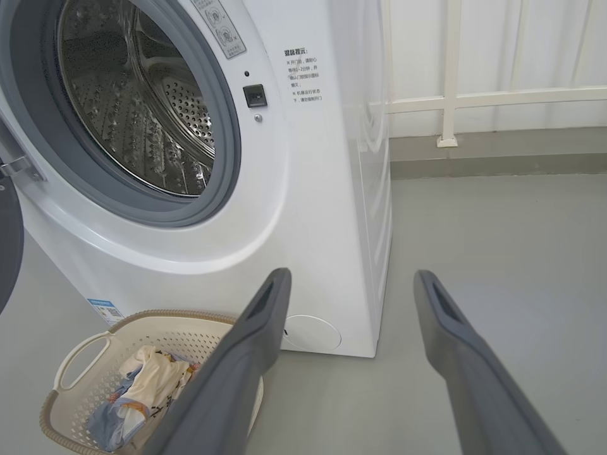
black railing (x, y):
black railing not visible
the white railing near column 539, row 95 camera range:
0.89 m
